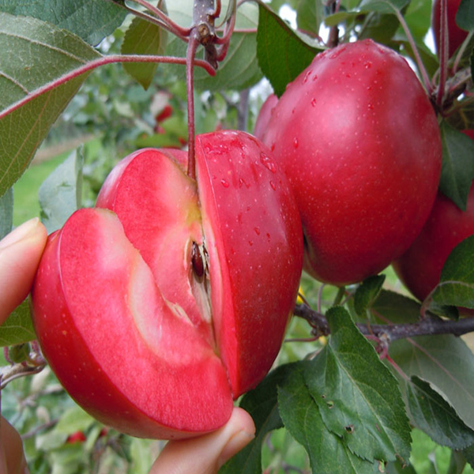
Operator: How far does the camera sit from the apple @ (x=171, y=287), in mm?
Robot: 232
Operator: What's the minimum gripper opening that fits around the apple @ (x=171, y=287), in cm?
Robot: 7.1
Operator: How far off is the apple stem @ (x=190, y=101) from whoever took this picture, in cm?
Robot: 22.9
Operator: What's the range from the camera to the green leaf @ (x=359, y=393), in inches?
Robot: 9.1
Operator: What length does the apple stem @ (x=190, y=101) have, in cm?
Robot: 4.4
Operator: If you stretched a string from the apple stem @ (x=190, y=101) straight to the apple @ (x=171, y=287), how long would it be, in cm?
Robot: 5.7
